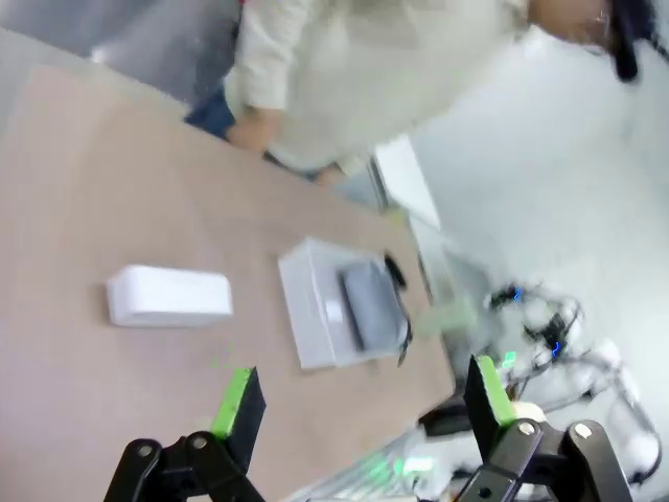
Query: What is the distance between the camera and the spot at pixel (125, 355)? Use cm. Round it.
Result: about 36 cm
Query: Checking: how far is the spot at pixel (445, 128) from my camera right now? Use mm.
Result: about 2836 mm
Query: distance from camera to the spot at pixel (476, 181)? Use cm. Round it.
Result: about 311 cm
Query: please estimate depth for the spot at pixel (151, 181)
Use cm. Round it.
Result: about 48 cm
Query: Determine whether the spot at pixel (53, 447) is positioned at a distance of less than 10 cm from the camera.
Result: no
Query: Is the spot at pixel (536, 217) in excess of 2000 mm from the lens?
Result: yes
